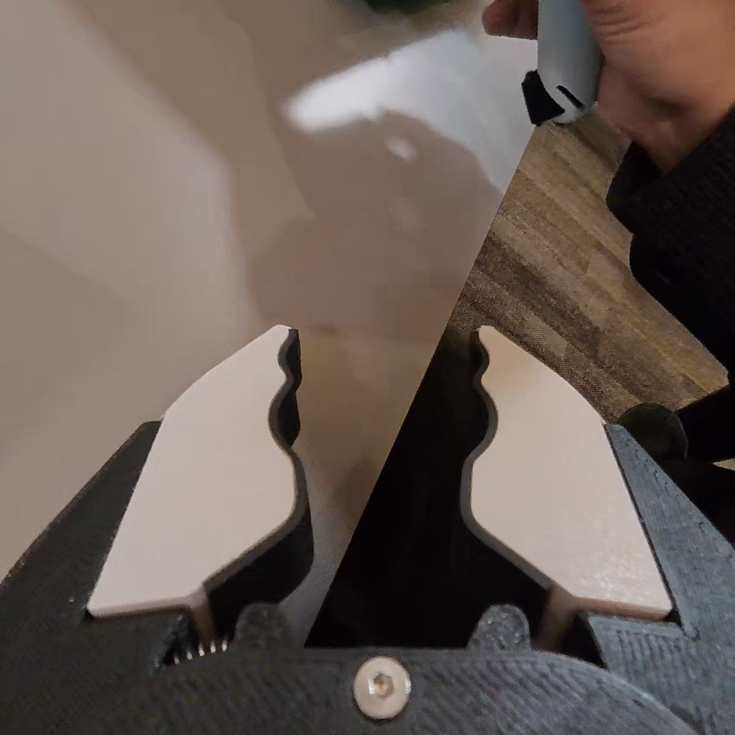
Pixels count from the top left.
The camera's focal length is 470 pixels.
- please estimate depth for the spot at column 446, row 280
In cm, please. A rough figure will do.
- 22 cm
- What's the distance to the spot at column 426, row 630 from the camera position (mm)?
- 160 mm
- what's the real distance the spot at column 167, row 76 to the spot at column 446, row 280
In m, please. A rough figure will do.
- 0.14 m
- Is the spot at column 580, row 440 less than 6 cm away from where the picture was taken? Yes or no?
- no
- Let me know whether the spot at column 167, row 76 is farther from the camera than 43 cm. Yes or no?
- no
